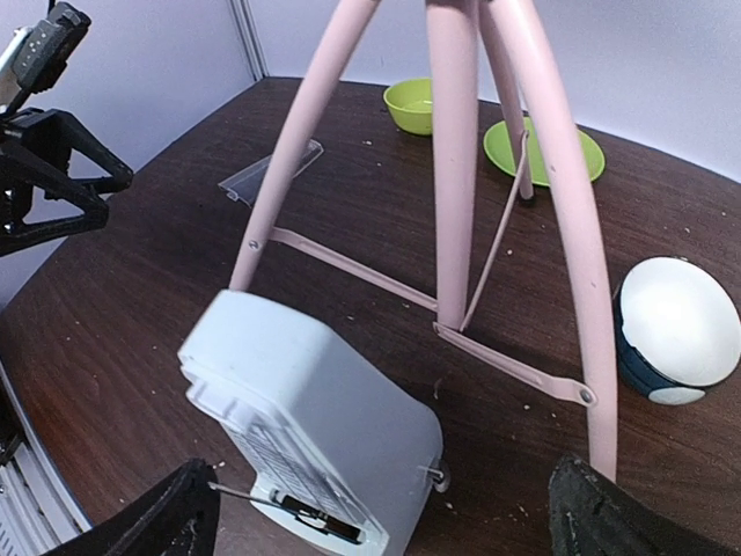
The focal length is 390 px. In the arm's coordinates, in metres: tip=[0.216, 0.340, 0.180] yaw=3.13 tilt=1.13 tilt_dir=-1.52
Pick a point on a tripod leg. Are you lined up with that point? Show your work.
Tripod leg: at (353, 14)
Spot straight below the gripper: (414, 523)
Gap right in the image: about 0.003 m
Gap up in the image: about 0.126 m
Image right, in the arm's axes = (cos(yaw), sin(yaw)) = (cos(3.13), sin(3.13)) = (-1.000, 0.012)
Image up, in the arm's axes = (-sin(yaw), cos(yaw)) = (-0.012, -1.000)
Move = gap right * image right + gap up * image up = 0.003 * (-1.000, 0.012) + 0.126 * (-0.012, -1.000) = (-0.005, -0.126) m
Goal = tip + move = (0.216, 0.340) + (-0.005, -0.126) = (0.211, 0.214) m
Length of the move = sqrt((-0.005)^2 + (-0.126)^2) = 0.126 m
Lined up (within 0.02 m)? 0.126 >= 0.02, so no
